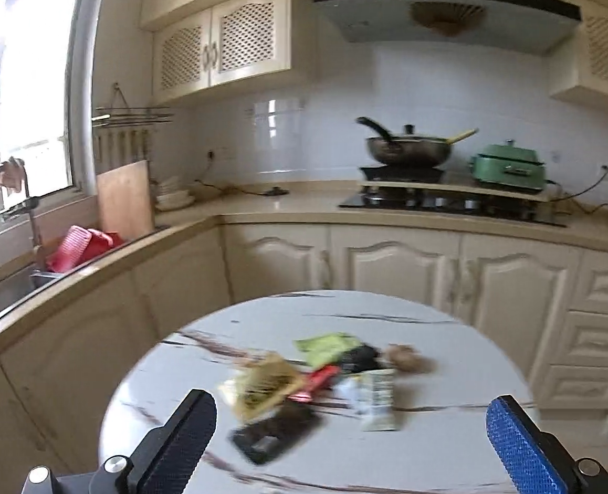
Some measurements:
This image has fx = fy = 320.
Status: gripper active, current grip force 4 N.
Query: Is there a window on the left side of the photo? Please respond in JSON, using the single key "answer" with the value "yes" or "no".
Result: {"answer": "yes"}
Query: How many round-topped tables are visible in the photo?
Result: One table.
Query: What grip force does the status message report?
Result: The status message reports a grip force of 4 N.
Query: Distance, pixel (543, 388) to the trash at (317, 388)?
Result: Approximately 1197 millimeters
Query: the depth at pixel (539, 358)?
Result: Approximately 941 millimeters
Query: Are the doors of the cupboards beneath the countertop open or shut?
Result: The doors of the cupboards beneath the countertop are shut.
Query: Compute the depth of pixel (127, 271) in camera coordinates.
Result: Approximately 691 millimeters
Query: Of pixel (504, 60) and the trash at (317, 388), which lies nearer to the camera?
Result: The trash at (317, 388)
